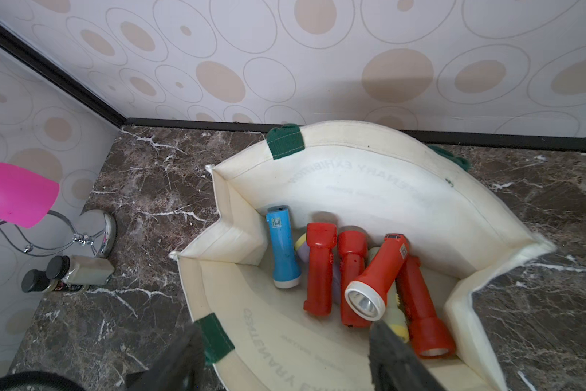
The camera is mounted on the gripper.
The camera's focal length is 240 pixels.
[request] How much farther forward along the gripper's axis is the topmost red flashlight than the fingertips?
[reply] 16.3 centimeters ahead.
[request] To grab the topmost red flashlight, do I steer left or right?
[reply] Right, as far as I can tell.
